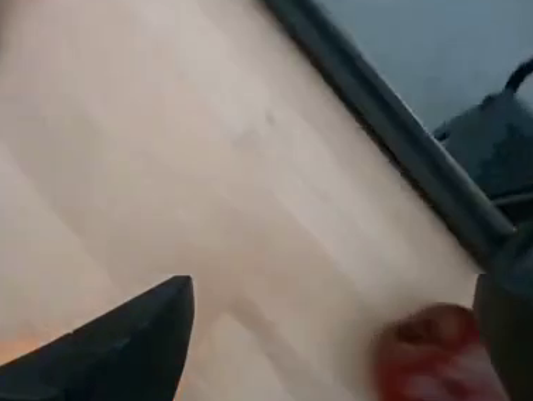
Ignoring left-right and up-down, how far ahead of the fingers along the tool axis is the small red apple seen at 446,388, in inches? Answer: 3.1
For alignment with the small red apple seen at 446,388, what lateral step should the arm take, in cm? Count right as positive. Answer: 6.5
